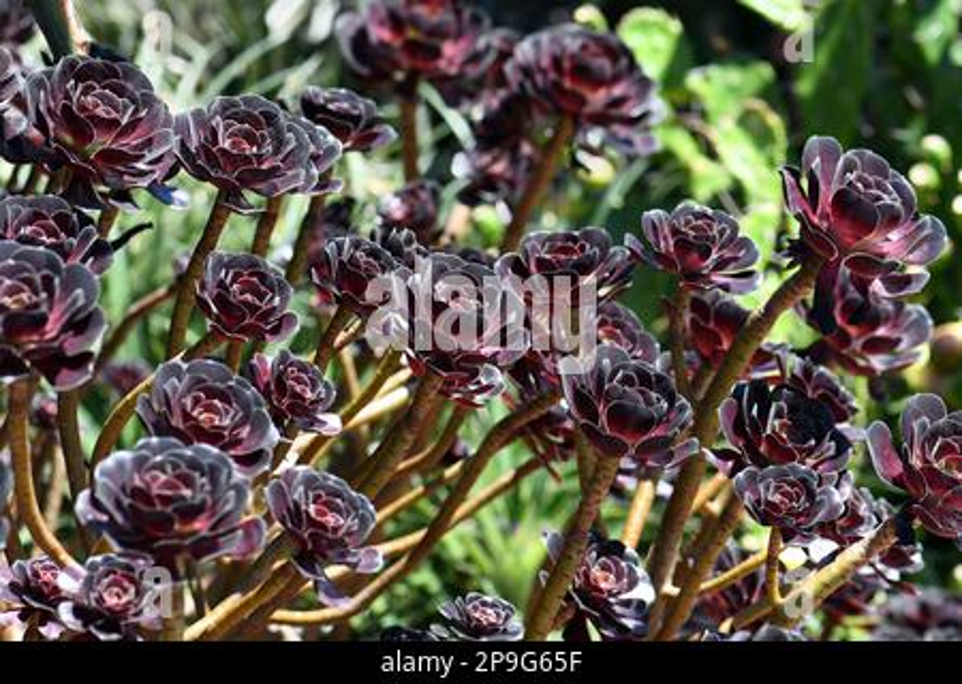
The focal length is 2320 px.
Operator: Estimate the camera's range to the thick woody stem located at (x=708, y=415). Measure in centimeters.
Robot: 207.5
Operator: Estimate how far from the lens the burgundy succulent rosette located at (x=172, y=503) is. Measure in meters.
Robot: 1.689
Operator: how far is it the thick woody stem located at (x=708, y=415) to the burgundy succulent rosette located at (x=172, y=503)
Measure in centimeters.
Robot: 57.9
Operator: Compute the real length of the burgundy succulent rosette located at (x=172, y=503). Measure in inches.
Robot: 5.2
